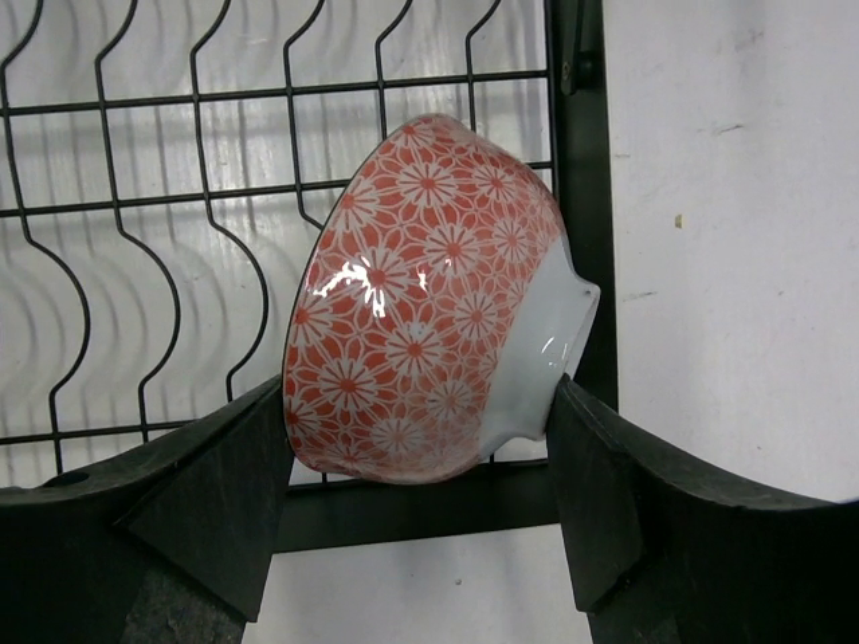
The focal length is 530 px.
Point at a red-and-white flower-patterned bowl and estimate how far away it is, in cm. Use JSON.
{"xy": [443, 314], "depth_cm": 12.0}
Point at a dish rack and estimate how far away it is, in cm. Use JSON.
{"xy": [185, 137], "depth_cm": 22.2}
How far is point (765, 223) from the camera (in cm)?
24.3
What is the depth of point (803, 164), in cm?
24.1
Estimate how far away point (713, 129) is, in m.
0.237
